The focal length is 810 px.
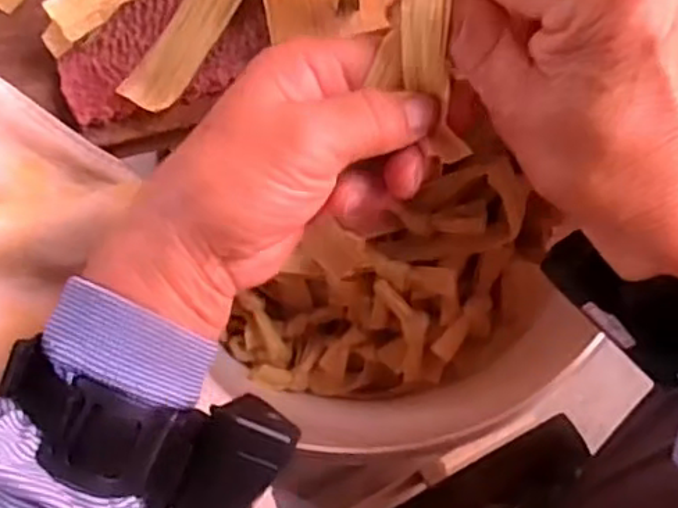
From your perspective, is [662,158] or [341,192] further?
[341,192]

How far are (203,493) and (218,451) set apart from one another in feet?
0.060

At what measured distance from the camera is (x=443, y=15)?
28.2 cm

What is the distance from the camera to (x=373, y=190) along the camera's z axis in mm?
308

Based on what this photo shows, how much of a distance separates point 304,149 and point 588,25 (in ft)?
0.306

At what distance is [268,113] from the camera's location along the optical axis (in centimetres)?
27.3

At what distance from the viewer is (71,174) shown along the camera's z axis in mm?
383

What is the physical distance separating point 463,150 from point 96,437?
0.166 metres

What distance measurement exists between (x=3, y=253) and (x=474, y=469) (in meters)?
0.311

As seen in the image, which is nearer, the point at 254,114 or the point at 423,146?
the point at 254,114

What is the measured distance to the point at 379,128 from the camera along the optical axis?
282 millimetres

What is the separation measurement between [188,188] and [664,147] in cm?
15.2

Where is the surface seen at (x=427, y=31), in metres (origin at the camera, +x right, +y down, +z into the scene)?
(0.029, -0.076, 0.285)

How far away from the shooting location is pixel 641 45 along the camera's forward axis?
25.2 cm

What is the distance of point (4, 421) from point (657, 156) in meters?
0.233

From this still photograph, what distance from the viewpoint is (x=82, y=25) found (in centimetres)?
37.5

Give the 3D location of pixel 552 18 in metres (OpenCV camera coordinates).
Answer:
(0.065, -0.072, 0.260)

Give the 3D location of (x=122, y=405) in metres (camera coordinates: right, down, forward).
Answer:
(-0.076, 0.053, 0.276)

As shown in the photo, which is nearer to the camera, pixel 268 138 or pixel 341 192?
pixel 268 138

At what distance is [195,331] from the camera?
29.2 centimetres

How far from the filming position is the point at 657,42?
0.253m
